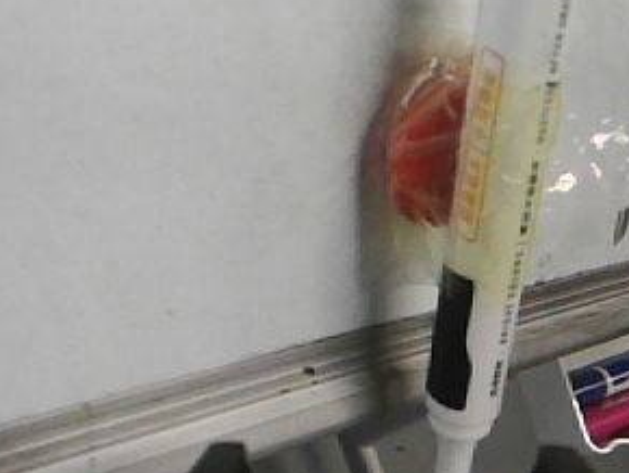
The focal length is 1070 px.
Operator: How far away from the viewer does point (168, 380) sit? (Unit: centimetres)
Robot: 19.4 centimetres
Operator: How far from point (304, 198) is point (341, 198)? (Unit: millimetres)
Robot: 9 millimetres
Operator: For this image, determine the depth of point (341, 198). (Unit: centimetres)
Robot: 20.3 centimetres
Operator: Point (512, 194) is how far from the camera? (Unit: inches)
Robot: 6.9 inches
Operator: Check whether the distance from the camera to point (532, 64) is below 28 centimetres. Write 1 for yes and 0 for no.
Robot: 1
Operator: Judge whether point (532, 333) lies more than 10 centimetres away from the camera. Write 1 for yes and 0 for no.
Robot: 1
